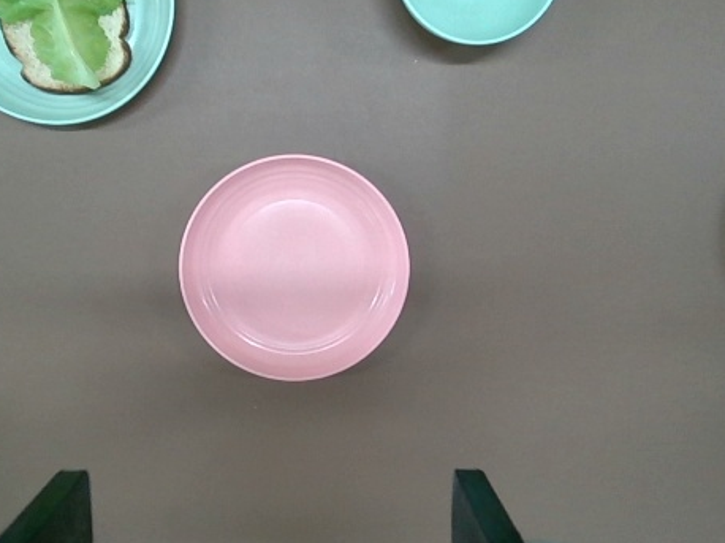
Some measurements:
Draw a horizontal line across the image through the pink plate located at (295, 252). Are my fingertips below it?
Yes
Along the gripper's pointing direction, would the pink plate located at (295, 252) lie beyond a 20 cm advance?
Yes
